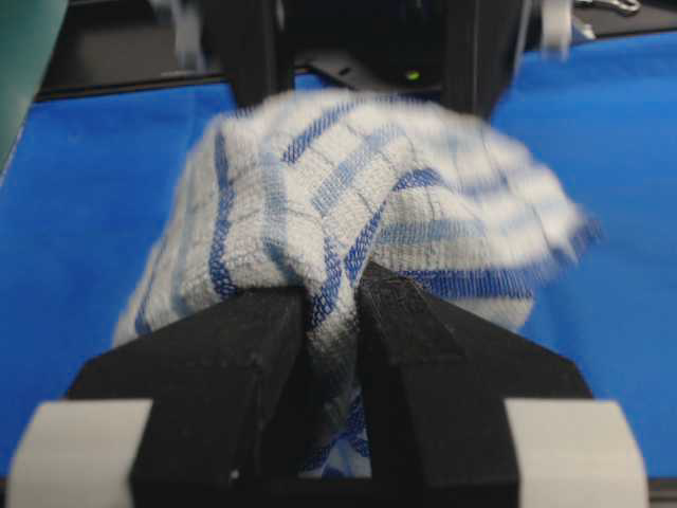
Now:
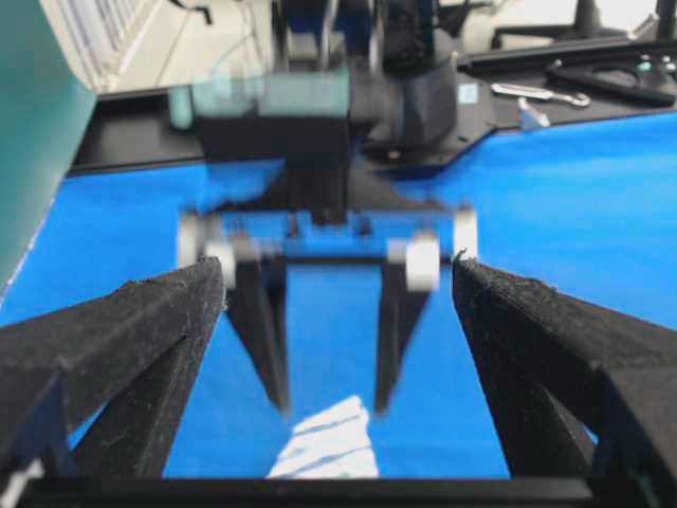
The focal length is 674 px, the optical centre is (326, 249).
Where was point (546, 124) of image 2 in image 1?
[591, 37]
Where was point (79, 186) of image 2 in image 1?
[51, 114]
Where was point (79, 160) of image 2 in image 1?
[50, 80]
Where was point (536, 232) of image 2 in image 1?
[581, 172]
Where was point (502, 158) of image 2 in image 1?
[540, 78]
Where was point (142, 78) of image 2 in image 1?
out of view
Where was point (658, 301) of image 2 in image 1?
out of view
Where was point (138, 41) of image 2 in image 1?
out of view
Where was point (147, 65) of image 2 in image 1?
out of view
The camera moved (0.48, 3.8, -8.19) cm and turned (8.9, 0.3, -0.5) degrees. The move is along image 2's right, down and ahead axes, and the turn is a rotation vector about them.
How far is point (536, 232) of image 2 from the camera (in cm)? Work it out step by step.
Same point in image 1: (581, 172)
Lens distortion: small
Without the rotation = (581, 172) rotated by (-8.9, -0.3, 0.5) degrees = (576, 279)
Shift in y = 279 − 232 = 47 px
Pixels from centre = 279 − 249 = 30 px
Depth = (focal length × move down − pixels from centre × move ahead) / shift = (674 × 3.8 − 30 × (-8.19)) / 47 = (2561.2 − (-245.7)) / 47 = 2806.9 / 47 = 59.7 cm
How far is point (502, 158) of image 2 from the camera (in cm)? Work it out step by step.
Same point in image 1: (540, 78)
Lens distortion: small
Without the rotation = (540, 78) rotated by (-8.9, -0.3, 0.5) degrees = (532, 188)
Shift in x = 532 − 502 = 30 px
Pixels from centre = 532 − 326 = 206 px
Depth = (focal length × move right − pixels from centre × move ahead) / shift = (674 × 0.48 − 206 × (-8.19)) / 30 = (323.52 − (-1687.14)) / 30 = 2010.66 / 30 = 67.0 cm
